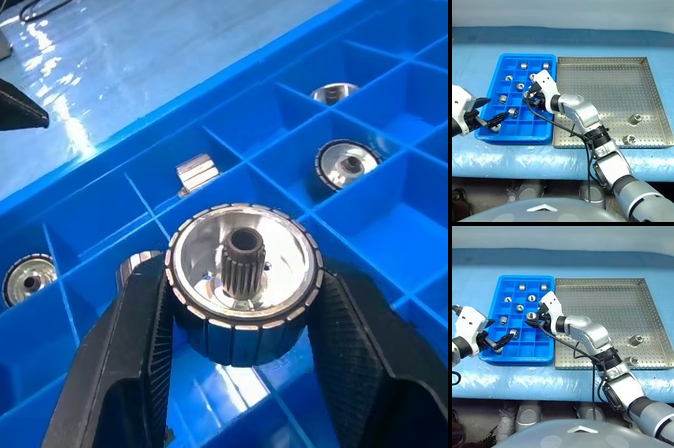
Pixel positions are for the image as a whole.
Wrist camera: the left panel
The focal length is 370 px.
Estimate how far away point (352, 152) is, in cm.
18.7
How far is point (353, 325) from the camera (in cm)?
6.8
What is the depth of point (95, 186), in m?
0.196
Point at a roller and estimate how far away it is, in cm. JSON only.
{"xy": [241, 281], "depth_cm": 7.6}
